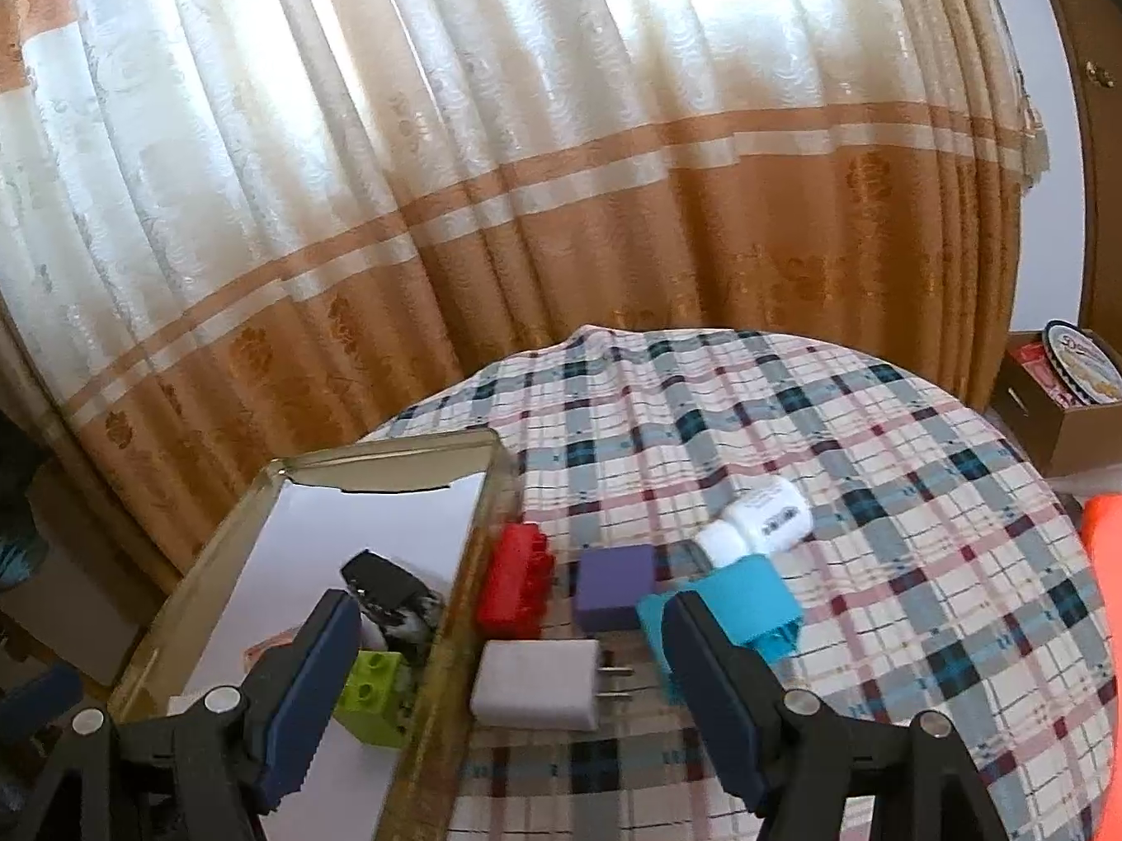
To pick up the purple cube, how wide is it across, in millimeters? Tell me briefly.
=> The purple cube is approximately 38 mm in width.
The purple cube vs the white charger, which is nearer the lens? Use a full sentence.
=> Between the purple cube and the white charger, the lens is nearest to the white charger.
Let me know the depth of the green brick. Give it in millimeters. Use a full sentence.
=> In this image, the depth of the green brick is roughly 188 mm.
